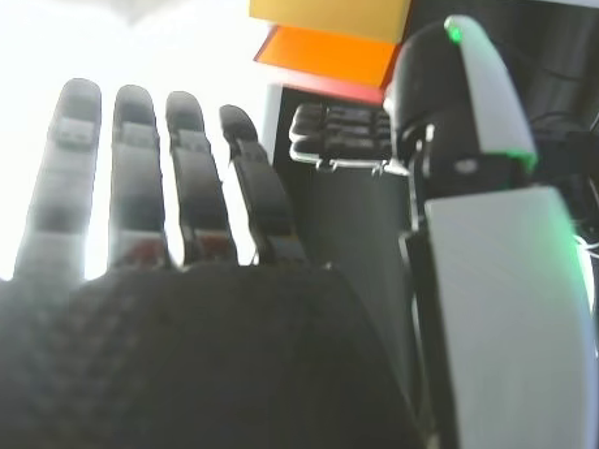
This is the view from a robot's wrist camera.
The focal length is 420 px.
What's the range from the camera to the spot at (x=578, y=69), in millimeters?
703 millimetres
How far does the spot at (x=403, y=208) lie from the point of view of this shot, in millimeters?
867 millimetres
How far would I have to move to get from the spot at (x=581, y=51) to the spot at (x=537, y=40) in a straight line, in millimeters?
73 millimetres
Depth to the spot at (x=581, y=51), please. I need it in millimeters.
693 millimetres
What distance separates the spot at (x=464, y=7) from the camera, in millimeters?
772 millimetres
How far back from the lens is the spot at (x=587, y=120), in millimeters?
714 millimetres
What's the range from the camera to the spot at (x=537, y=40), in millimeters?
725 millimetres
